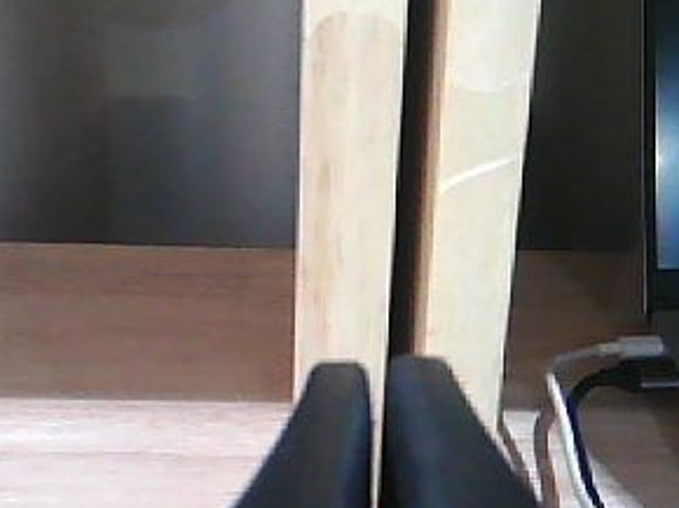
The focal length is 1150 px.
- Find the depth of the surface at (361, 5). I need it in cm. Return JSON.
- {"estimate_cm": 19.3}
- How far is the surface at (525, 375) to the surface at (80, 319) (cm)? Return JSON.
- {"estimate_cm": 18.4}
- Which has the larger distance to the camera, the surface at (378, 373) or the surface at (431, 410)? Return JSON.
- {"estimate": "surface at (378, 373)"}
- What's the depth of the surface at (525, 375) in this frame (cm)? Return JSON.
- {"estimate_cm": 44.6}
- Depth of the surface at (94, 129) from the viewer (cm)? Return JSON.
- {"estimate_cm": 58.0}
